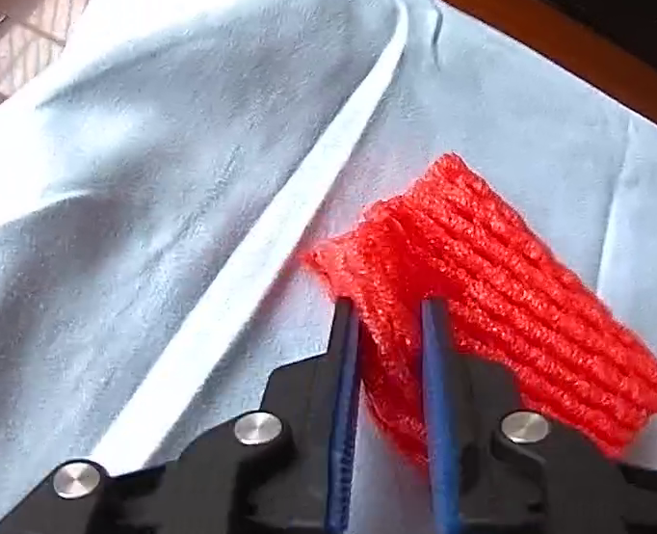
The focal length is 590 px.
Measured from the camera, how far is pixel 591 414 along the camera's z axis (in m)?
0.12

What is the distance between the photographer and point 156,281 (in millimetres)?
129

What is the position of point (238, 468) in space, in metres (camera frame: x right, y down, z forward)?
(-0.012, 0.027, 0.075)

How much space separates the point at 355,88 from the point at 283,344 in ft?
0.25

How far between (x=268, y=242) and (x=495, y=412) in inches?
2.86

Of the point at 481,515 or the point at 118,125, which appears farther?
the point at 118,125

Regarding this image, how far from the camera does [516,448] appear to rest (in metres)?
0.08

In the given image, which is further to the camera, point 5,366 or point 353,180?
point 353,180

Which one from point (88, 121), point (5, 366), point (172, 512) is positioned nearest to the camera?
point (172, 512)

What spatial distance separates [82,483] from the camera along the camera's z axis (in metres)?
0.07

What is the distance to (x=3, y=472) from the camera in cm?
10.3

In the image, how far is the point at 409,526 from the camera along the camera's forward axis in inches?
4.87

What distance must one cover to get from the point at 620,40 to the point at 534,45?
24.0 cm

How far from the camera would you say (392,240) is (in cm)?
12.4

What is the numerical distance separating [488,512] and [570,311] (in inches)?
2.93

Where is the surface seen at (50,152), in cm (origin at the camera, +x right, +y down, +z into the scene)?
(-6.6, -2.4, 12.7)

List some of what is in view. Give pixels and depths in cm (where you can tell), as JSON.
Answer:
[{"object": "red foam net", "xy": [495, 305]}, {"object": "blue cloth", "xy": [60, 286], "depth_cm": 12.0}]

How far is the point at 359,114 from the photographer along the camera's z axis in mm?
161
